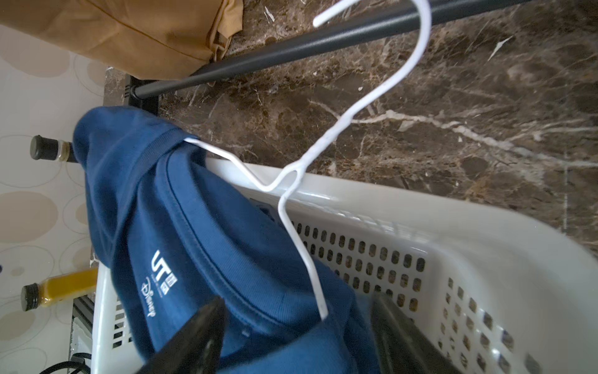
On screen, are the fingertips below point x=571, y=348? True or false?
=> false
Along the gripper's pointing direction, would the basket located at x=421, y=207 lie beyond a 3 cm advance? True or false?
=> false
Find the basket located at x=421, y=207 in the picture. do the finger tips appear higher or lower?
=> lower
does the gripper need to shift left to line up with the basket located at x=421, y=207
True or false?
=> false
